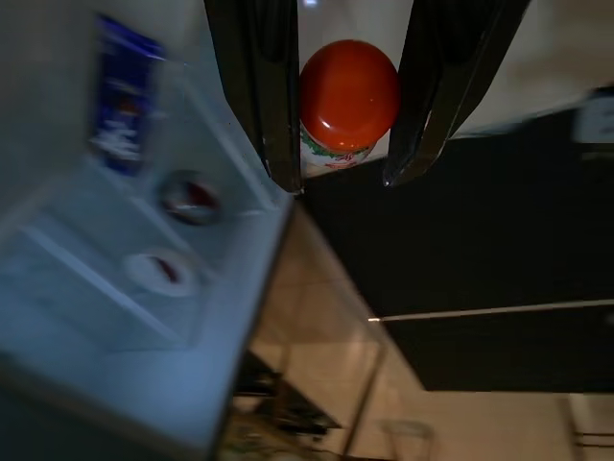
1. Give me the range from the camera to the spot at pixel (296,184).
3.8in
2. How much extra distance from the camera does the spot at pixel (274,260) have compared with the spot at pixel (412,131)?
28.0in
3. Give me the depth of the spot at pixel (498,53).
2.6in
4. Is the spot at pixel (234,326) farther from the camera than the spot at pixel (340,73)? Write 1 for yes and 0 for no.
1
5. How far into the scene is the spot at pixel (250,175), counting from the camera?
31.4in
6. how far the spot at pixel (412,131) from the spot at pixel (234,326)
26.7in
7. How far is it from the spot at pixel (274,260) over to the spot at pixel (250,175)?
7.3in
